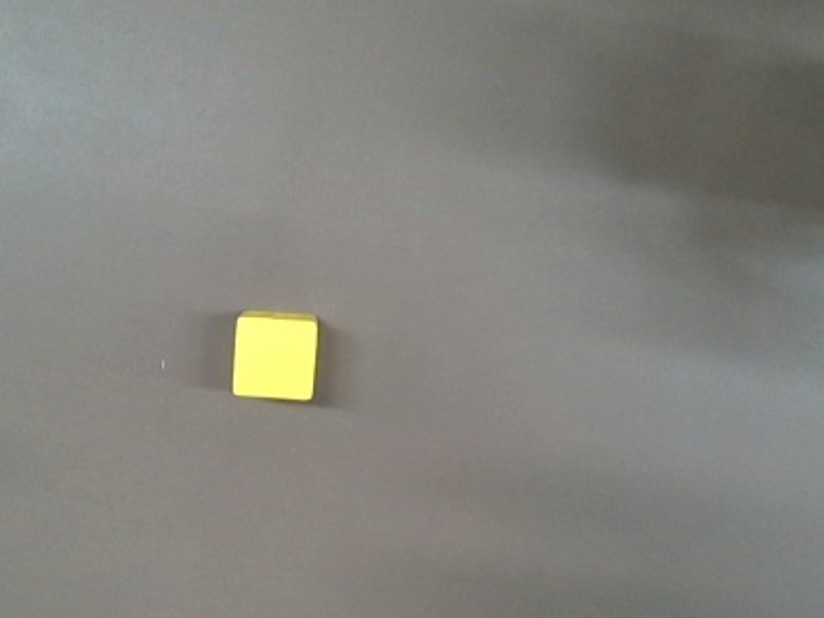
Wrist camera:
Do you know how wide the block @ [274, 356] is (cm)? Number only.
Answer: 5.1
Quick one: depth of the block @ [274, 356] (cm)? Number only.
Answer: 49.8
